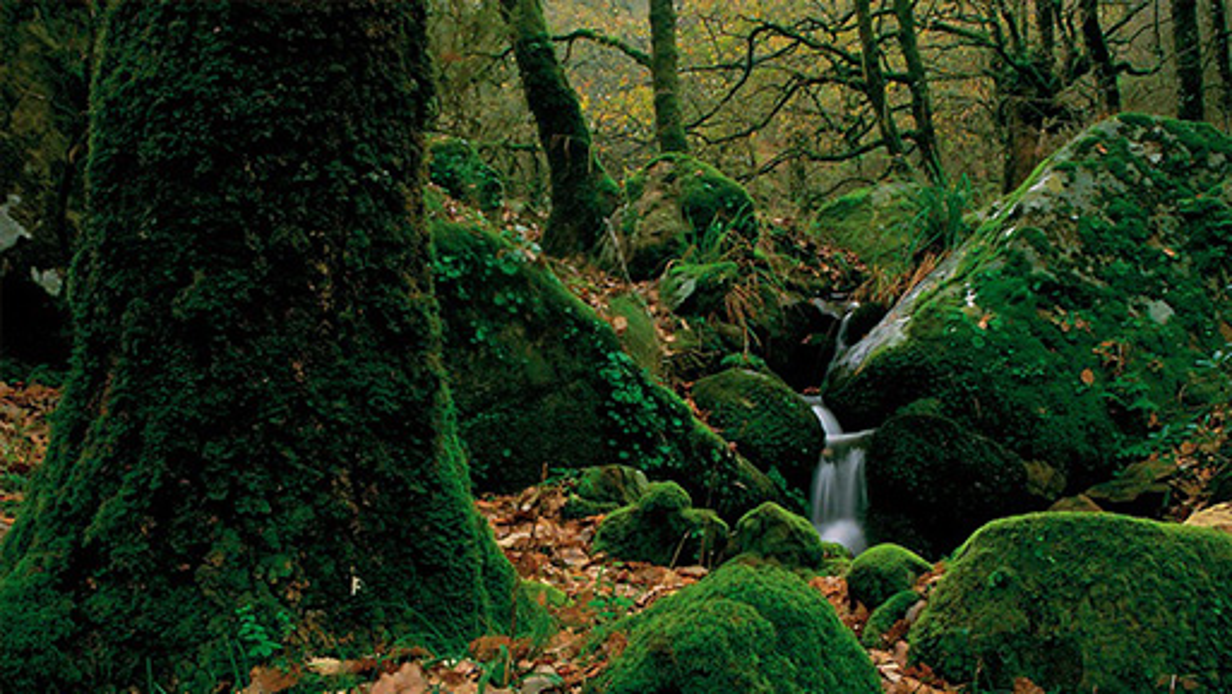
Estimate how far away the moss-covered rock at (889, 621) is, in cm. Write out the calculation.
Opposite edges: (914, 590), (863, 646)
Physical size ≈ 33.9 cm
Size in pixels = √((914 − 863)² + (646 − 590)²) = 76 px
Focal length ≈ 790 px
Distance = focal length × physical size ÷ size in pixels = 790 × 33.9 ÷ 76 = 352.4 cm
